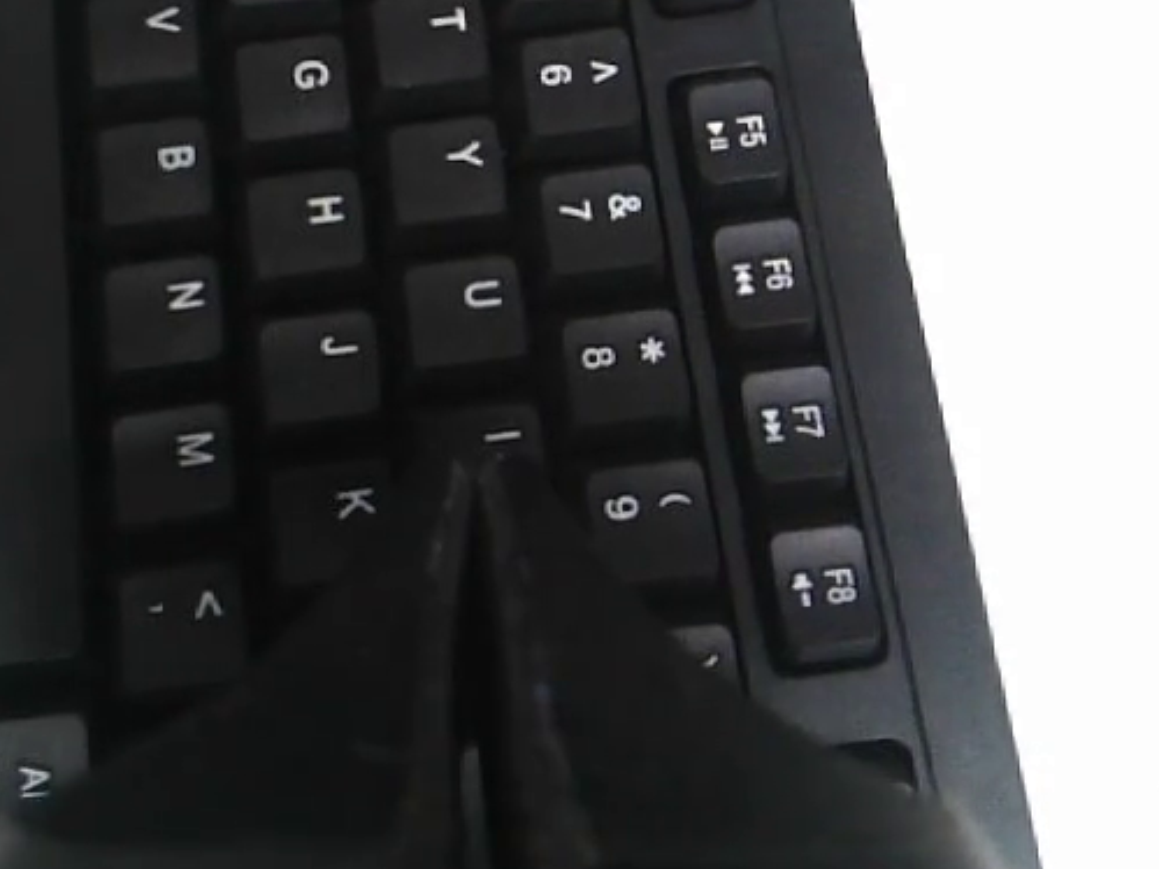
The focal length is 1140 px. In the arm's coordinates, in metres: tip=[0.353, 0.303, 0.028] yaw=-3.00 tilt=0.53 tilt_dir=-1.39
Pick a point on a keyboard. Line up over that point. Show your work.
Keyboard: at (298, 131)
Where the gripper would land: (470, 586)
Offset right in the picture ~ -0.023 m
Offset up in the picture ~ 0.058 m
Picture right, in the arm's axes = (cos(yaw), sin(yaw)) = (cos(-3.00), sin(-3.00)) = (-0.990, -0.141)
Picture up, in the arm's axes = (-sin(yaw), cos(yaw)) = (0.141, -0.990)
Move = offset right * picture right + offset up * picture up = -0.023 * (-0.990, -0.141) + 0.058 * (0.141, -0.990) = (0.031, -0.054) m
Goal = tip + move = (0.353, 0.303) + (0.031, -0.054) = (0.384, 0.249) m
Length of the move = sqrt(0.031**2 + (-0.054)**2) = 0.062 m
Lined up before moving (within 0.02 m)? 0.062 >= 0.02, so no
